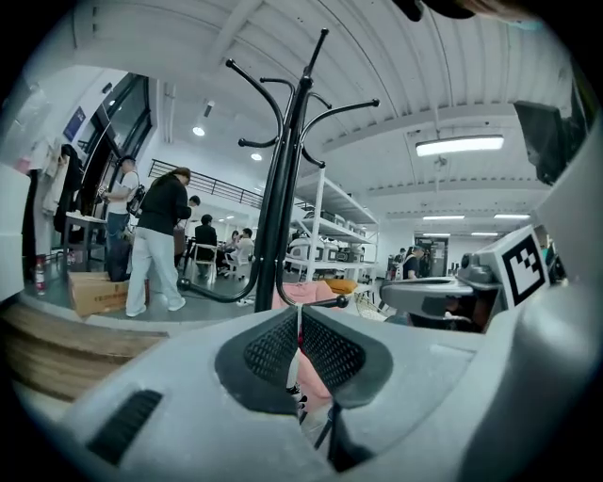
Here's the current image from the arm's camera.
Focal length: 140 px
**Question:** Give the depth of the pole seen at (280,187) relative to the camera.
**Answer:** 10 inches.

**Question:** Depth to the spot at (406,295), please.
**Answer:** 5 inches.

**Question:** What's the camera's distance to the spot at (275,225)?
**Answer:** 10 inches.

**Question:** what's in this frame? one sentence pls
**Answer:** A fisheye view past a gripper's jaws shows a black coat rack in a bright, white-ceilinged workspace, with several people, white shelving and a cardboard box in the background.

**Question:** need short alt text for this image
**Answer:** Gripper view of a coat rack in a busy workspace

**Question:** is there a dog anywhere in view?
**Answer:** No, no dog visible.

